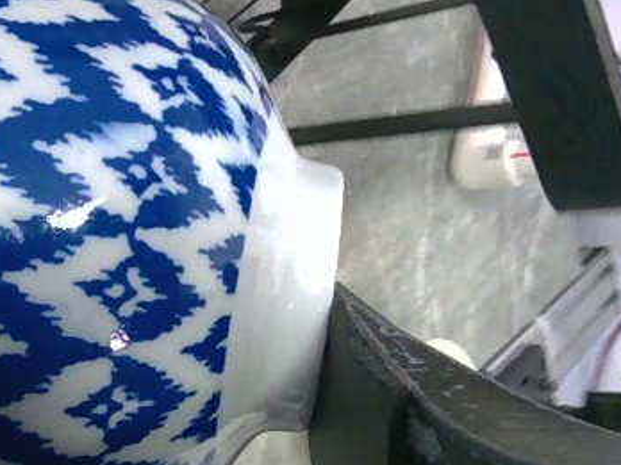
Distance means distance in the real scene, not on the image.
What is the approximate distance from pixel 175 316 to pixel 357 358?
0.024m

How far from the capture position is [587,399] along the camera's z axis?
56.9cm

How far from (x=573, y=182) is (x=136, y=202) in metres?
0.091

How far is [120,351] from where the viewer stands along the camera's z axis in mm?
94

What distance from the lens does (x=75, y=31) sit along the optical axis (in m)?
0.100

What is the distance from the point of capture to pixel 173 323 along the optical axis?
99 mm

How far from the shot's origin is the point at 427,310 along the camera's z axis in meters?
0.571

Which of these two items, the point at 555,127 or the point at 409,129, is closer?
the point at 555,127

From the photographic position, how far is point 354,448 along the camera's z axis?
0.106 metres

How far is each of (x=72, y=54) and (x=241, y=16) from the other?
0.341 m

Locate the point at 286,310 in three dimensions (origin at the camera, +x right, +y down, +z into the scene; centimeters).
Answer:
(-0.4, 1.1, 11.6)

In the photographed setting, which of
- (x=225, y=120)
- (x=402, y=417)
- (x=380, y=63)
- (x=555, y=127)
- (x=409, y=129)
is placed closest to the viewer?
(x=402, y=417)

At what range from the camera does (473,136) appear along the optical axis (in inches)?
23.16

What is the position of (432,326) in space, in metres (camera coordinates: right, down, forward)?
(0.083, 0.066, 0.576)

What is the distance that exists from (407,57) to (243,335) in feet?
1.573

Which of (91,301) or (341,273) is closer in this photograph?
(91,301)

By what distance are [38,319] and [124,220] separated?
0.016 metres

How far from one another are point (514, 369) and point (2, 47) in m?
0.617

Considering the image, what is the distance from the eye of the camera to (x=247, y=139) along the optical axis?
11.2 cm

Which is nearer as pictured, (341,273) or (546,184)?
(546,184)

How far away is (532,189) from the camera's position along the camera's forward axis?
27.90 inches

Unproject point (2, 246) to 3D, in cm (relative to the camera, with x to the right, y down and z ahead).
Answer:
(-3.7, 0.2, 8.8)

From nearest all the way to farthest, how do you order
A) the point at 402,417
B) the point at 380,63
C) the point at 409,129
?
the point at 402,417, the point at 409,129, the point at 380,63
